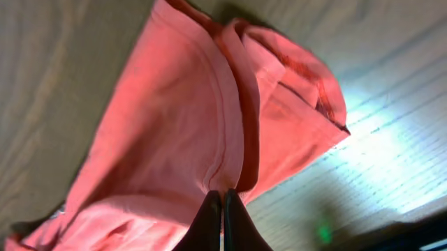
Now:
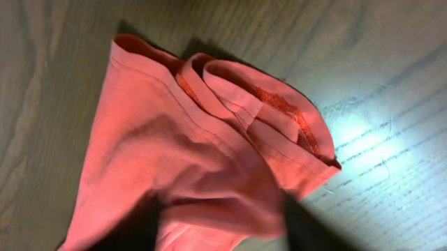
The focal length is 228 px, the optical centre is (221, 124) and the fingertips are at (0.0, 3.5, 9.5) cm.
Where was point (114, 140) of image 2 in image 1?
[138, 103]
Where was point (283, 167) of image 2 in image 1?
[299, 131]
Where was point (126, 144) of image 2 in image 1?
[150, 106]
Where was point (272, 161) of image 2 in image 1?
[290, 125]
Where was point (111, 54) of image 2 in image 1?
[153, 7]
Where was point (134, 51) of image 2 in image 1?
[178, 9]
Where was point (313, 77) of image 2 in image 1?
[325, 48]
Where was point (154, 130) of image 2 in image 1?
[182, 92]
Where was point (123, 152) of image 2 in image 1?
[147, 114]
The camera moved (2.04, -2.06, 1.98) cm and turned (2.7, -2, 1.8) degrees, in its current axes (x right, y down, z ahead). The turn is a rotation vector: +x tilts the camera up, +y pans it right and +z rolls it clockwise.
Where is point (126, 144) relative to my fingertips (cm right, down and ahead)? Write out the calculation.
In image 1: (150, 106)
Lens distortion: small
Without the rotation = (150, 106) rotated by (-2.7, 2, -1.8) degrees = (158, 119)
Parallax in x = 158 − 126 = 32 px
Pixels from centre = 158 − 221 = -63 px
Depth = (focal length × move right − pixels from centre × move ahead) / parallax = (228 × 2.04 − (-63) × 1.98) / 32 = (465.12 − (-124.74)) / 32 = 589.86 / 32 = 18.4 cm
Right of the camera = (x − centre x) × depth / focal length = (126 − 221) × 18.4 / 228 = -7.7 cm
Down from the camera = (y − centre y) × depth / focal length = (144 − 124) × 18.4 / 228 = 1.6 cm
From the fingertips = (right, down, depth) − fingertips = (-7.7, 1.6, 18.4) − (0.0, 3.5, 9.5) = (-7.7, -1.9, 8.9) cm
Would the fingertips close on that exact spot? no
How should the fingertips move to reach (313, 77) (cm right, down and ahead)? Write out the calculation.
In image 1: (325, 48)
Lens distortion: small
Without the rotation = (325, 48) rotated by (-2.7, 2, -1.8) degrees = (331, 55)
Parallax in y = 55 − 77 = -22 px
Pixels from centre = 55 − 124 = -69 px
Depth = (focal length × move down − pixels from centre × move ahead) / parallax = (228 × (-2.06) − (-69) × 1.98) / (-22) = (-469.68 − (-136.62)) / (-22) = -333.06 / (-22) = 15.1 cm
Right of the camera = (x − centre x) × depth / focal length = (313 − 221) × 15.1 / 228 = 6.1 cm
Down from the camera = (y − centre y) × depth / focal length = (77 − 124) × 15.1 / 228 = -3.1 cm
From the fingertips = (right, down, depth) − fingertips = (6.1, -3.1, 15.1) − (0.0, 3.5, 9.5) = (6.1, -6.6, 5.6) cm
Would the fingertips close on that exact spot? no
